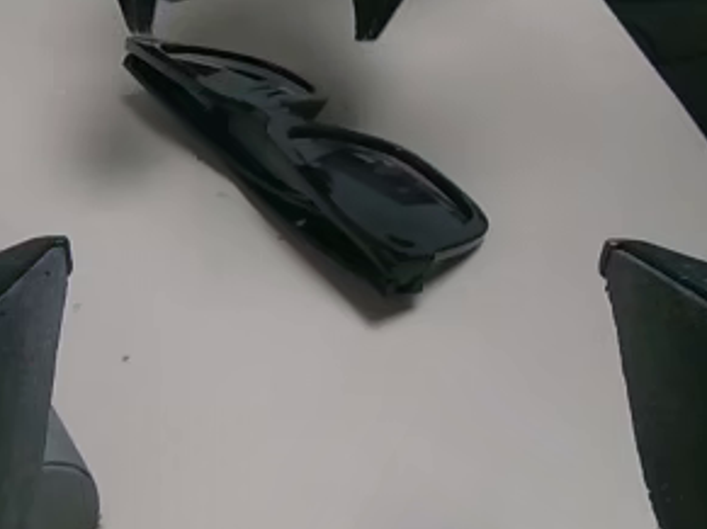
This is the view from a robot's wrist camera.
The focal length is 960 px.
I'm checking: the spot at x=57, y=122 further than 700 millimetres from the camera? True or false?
false
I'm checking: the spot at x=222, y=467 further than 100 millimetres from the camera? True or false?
true
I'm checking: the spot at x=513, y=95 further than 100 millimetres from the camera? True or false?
true
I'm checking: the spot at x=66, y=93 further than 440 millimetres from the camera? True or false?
false
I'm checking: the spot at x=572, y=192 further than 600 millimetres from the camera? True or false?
false
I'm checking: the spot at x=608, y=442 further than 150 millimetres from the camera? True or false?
true
